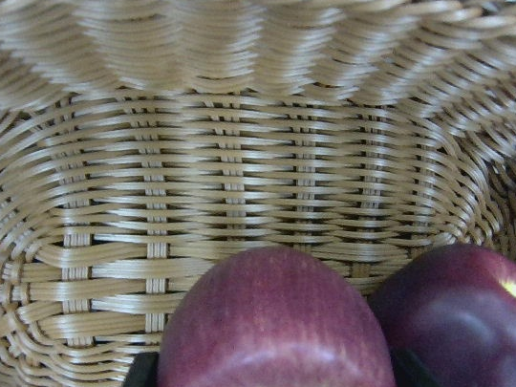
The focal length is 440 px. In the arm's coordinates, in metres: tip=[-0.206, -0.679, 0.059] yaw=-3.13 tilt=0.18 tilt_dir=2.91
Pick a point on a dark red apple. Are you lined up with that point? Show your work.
Dark red apple: at (273, 349)
Where the gripper would land: (246, 315)
Error right in the picture ≈ -0.009 m (measured in the arm's xy plane; from this camera angle, the point appears right of the landing spot)
Error up in the picture ≈ 0.026 m (measured in the arm's xy plane; from this camera angle, the point appears below the landing spot)
Picture right, in the arm's axes = (cos(yaw), sin(yaw)) = (cos(-3.13), sin(-3.13)) = (-1.000, -0.012)
Picture up, in the arm's axes = (-sin(yaw), cos(yaw)) = (0.012, -1.000)
Move = error right × picture right + error up × picture up = -0.009 × (-1.000, -0.012) + 0.026 × (0.012, -1.000) = (0.009, -0.026) m
Goal = tip + move = (-0.206, -0.679) + (0.009, -0.026) = (-0.197, -0.705) m
Distance to move = √(0.009² + (-0.026)²) = 0.028 m
Lined up (within 0.02 m)? 0.028 ≥ 0.02, so no
